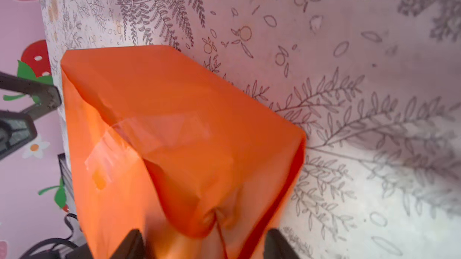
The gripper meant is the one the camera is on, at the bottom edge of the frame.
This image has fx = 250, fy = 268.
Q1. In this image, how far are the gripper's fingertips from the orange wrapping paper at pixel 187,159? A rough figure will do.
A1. around 32 mm

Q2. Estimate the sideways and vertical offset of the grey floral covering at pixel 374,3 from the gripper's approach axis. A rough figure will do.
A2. right by 67 mm, then up by 76 mm

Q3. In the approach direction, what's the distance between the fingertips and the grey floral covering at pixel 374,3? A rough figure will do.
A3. around 44 mm

